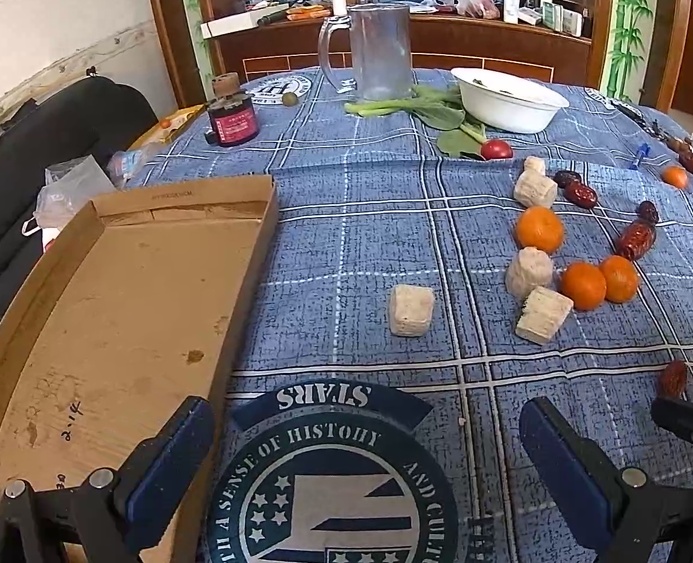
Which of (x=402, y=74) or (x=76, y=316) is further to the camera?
(x=402, y=74)

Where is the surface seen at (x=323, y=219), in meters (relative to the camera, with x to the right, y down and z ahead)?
(-0.019, -0.050, 0.288)

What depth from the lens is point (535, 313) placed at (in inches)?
6.98

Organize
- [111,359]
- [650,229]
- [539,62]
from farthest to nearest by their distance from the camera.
1. [539,62]
2. [650,229]
3. [111,359]

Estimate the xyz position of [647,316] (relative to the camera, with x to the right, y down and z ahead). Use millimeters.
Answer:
(211, 23, 188)

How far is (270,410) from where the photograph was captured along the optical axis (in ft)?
0.590

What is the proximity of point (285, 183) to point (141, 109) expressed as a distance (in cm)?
115.6

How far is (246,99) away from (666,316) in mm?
476

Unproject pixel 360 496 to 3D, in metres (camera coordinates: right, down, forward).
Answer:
(0.005, 0.099, 0.145)

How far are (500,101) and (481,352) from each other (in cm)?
29.3

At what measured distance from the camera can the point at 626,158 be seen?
0.339 metres

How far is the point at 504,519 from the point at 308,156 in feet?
1.169

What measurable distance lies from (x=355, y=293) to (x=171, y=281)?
0.139m

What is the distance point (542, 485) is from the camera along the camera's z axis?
0.134m

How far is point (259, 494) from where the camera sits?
0.149 metres

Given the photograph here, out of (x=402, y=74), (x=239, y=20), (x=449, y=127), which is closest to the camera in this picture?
(x=449, y=127)

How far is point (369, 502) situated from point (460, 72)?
457 mm

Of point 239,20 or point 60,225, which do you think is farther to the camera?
point 239,20

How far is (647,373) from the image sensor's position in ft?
0.526

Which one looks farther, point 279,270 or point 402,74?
point 402,74

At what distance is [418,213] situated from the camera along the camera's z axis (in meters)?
0.282

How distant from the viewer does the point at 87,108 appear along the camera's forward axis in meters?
0.853

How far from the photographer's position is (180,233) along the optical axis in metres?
0.289
